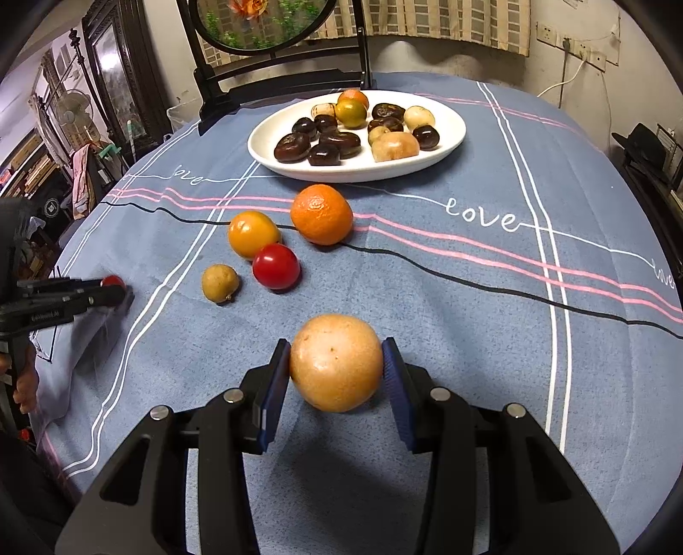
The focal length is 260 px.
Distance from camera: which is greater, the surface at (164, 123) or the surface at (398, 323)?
The surface at (164, 123).
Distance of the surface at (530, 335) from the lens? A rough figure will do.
13 centimetres.
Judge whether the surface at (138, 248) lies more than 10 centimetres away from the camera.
Yes.
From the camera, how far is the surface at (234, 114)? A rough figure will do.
44 centimetres.
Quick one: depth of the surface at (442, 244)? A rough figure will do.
18 centimetres.
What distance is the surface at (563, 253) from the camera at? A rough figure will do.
15 centimetres.
